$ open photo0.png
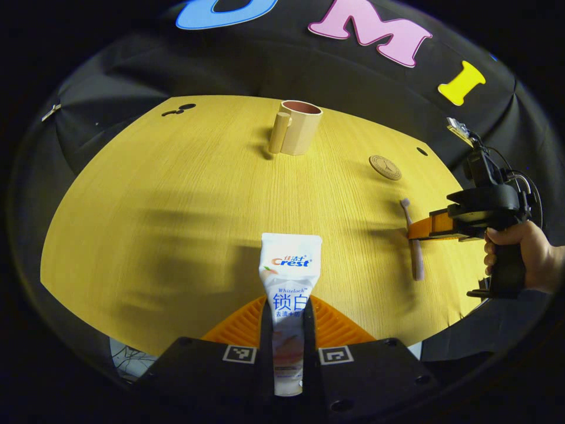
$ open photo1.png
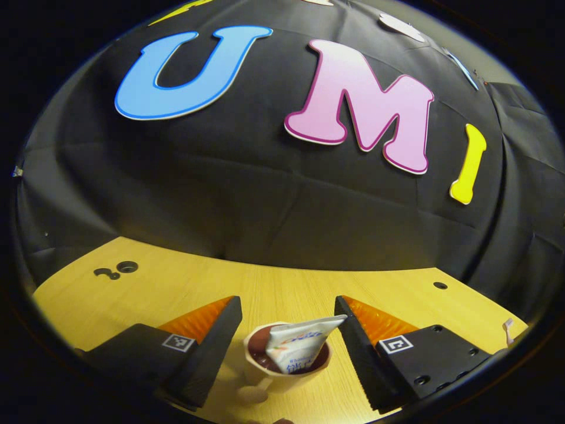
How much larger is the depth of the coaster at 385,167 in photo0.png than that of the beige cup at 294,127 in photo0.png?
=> 90 millimetres
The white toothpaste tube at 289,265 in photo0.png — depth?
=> 123 millimetres
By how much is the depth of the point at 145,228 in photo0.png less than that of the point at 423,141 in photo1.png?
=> 128 millimetres
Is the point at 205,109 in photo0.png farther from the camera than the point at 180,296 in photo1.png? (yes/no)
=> Yes
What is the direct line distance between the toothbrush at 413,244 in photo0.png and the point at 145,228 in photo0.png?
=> 399 millimetres
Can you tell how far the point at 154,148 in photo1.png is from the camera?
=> 285 millimetres
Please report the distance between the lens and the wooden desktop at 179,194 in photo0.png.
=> 237 millimetres
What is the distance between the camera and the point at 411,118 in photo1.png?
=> 304 millimetres
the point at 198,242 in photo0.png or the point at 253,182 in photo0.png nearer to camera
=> The point at 198,242 in photo0.png
